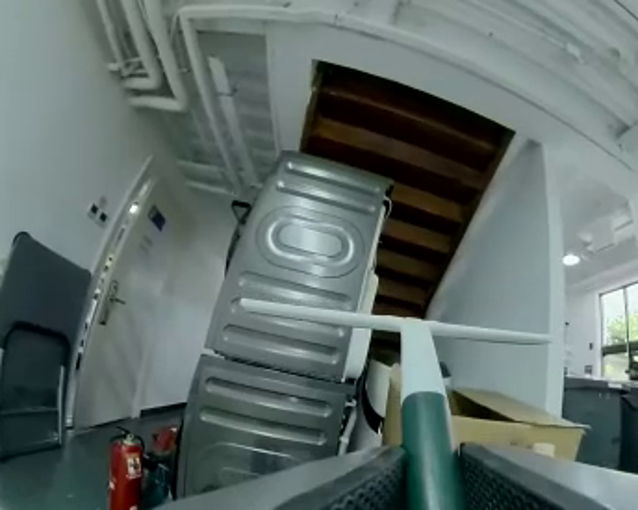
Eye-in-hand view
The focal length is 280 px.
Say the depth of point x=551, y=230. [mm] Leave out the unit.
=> 1048
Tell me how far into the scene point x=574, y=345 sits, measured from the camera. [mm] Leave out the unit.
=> 2700
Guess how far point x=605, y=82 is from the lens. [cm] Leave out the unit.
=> 97.0
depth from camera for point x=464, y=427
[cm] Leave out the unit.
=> 54.8
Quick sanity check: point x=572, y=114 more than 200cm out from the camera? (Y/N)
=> N
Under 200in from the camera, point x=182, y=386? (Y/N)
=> Y
